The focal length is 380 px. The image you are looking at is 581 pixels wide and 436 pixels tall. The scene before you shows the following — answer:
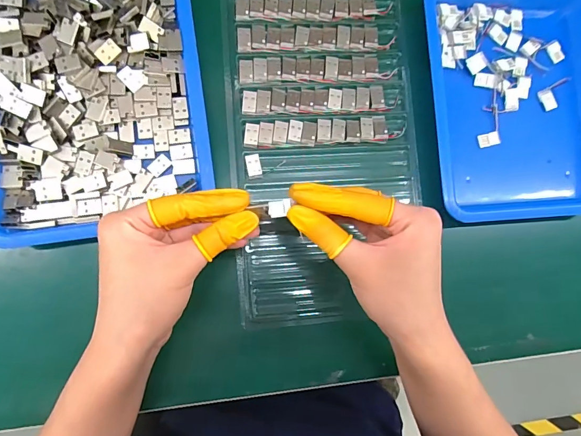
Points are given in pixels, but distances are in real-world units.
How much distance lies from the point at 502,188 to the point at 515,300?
0.104 m

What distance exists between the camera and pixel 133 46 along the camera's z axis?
0.307m

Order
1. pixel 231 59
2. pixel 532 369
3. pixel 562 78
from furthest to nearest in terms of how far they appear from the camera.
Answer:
pixel 532 369 > pixel 562 78 > pixel 231 59

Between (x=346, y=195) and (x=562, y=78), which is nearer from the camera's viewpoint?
(x=346, y=195)

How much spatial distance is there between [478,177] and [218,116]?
0.792 ft

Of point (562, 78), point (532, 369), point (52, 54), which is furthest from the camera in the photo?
point (532, 369)

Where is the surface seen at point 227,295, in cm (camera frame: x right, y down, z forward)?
(-5.3, 6.6, 32.4)

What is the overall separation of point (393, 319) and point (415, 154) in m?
0.172

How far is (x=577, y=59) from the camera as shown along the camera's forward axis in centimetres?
36.9

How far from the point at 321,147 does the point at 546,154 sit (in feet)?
0.711

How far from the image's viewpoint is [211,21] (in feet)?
1.119

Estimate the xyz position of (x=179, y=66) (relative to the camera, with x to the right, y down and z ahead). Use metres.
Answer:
(-0.091, -0.124, 0.316)

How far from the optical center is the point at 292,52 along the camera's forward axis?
0.339m

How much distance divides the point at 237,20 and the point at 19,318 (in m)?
0.304

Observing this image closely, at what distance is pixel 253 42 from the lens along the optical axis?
335 millimetres

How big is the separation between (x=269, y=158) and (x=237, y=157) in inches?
1.04

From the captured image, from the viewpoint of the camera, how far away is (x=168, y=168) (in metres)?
0.318

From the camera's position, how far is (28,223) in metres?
0.291

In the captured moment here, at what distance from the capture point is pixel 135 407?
10.06 inches

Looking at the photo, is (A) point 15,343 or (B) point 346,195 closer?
(B) point 346,195

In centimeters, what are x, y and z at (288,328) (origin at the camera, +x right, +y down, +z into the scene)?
(-0.2, 9.7, 33.1)

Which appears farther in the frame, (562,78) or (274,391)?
(562,78)

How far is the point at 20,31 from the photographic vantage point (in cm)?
29.3
